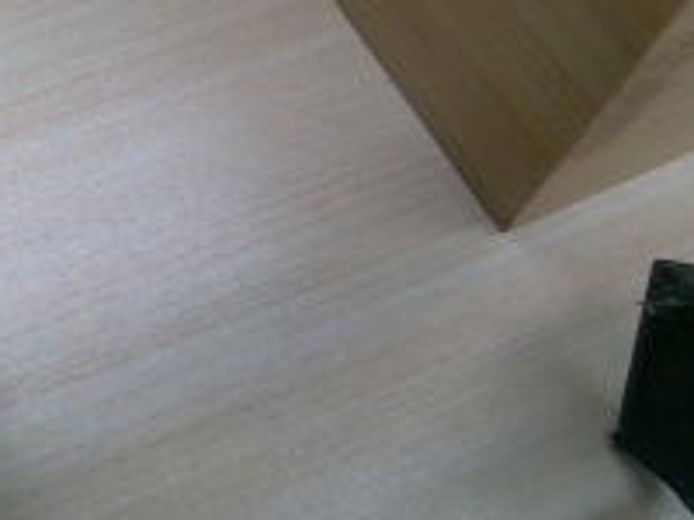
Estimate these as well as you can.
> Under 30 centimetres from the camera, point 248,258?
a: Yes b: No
a: Yes
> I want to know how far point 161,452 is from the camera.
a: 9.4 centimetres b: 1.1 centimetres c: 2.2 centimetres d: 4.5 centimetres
a: 9.4 centimetres
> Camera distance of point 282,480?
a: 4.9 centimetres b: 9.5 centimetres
b: 9.5 centimetres
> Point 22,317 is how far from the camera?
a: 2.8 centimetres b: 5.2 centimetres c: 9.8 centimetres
c: 9.8 centimetres
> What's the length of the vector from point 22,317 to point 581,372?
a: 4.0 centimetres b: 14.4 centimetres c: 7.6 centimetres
c: 7.6 centimetres
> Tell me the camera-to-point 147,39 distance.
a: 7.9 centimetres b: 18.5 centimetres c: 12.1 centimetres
c: 12.1 centimetres
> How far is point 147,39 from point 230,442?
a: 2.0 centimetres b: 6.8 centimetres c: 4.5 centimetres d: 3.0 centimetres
b: 6.8 centimetres
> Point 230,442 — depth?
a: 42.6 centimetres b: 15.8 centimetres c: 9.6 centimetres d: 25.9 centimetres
c: 9.6 centimetres
